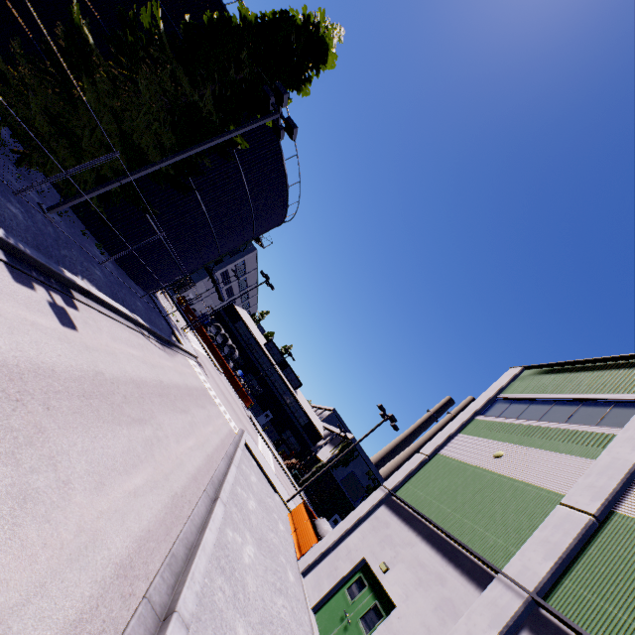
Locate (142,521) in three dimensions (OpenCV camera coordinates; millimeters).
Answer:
(-2995, 3487, 5430)

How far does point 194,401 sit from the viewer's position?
1596 centimetres

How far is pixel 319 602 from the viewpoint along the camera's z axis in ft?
37.5

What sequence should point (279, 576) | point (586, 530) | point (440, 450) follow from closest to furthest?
point (586, 530)
point (279, 576)
point (440, 450)

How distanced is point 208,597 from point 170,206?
60.2 ft

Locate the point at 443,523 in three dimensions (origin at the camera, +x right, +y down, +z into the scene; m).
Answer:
(4.34, 7.12, 10.98)

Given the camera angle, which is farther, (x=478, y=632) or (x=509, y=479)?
(x=509, y=479)

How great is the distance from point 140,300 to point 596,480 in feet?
69.9

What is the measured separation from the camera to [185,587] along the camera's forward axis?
15.9ft

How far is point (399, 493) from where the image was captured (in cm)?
1434

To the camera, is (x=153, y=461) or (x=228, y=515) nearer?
(x=153, y=461)

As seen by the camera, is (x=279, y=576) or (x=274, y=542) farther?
(x=274, y=542)

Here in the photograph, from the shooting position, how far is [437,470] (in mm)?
14086

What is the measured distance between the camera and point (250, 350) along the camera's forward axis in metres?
57.9

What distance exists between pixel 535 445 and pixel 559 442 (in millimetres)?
808

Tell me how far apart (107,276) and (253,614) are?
13748mm

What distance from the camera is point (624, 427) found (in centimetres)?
951

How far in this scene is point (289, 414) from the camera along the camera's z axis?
56.5 metres

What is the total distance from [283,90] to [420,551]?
17665 mm

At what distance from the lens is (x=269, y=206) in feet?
76.4

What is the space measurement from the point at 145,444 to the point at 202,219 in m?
16.3

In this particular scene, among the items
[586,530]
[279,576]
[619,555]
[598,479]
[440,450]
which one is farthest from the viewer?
[440,450]

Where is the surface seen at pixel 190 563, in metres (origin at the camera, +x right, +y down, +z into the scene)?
(-2.25, 4.36, 5.64)
